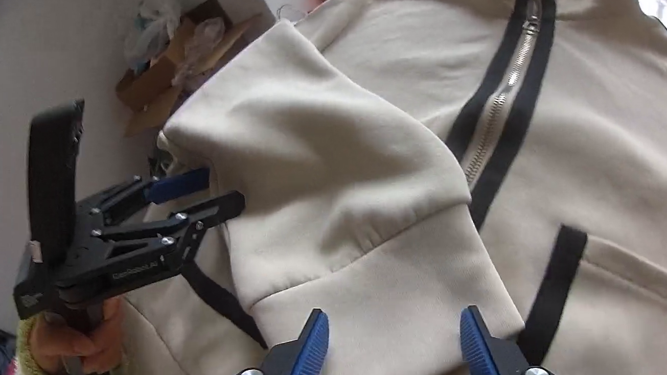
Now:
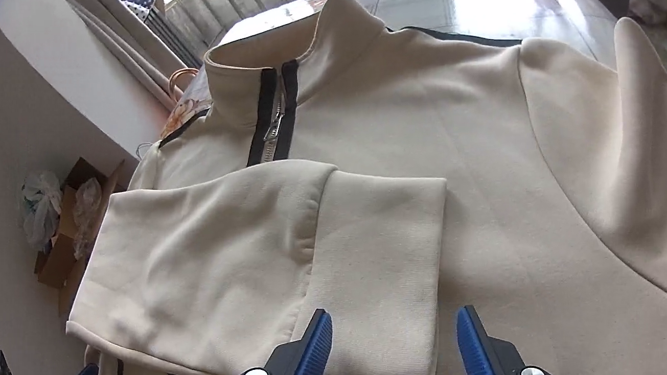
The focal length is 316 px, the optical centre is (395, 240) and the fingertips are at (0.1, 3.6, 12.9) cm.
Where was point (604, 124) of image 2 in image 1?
out of view
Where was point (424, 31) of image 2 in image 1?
[664, 27]
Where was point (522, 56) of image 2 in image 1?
out of view
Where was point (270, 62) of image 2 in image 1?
out of view
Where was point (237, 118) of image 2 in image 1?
out of view
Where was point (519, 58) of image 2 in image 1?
out of view
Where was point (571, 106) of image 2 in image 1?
out of view
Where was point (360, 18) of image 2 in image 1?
out of view
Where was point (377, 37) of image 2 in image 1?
[633, 10]
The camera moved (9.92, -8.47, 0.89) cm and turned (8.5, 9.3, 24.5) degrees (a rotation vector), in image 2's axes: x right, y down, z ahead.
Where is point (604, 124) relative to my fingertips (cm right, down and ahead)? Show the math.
Match in image 1: out of view, so can't triangulate
Depth ≈ 13.8 cm
Right of the camera ≈ 11.6 cm
Down from the camera ≈ -6.4 cm
From the fingertips = (right, down, depth) − fingertips = (11.6, -6.4, 13.8) − (0.1, 3.6, 12.9) = (11.5, -10.0, 0.9) cm
Would closing now pinch that exact spot? no
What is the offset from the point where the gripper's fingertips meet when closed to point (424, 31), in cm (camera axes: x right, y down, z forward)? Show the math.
Match in image 1: (664, 27)
Lens distortion: too large to triangulate
Depth ≈ 21.9 cm
Right of the camera ≈ 2.4 cm
Down from the camera ≈ -17.3 cm
From the fingertips = (right, down, depth) − fingertips = (2.4, -17.3, 21.9) − (0.1, 3.6, 12.9) = (2.3, -20.9, 9.0) cm
Would closing now pinch that exact spot? no
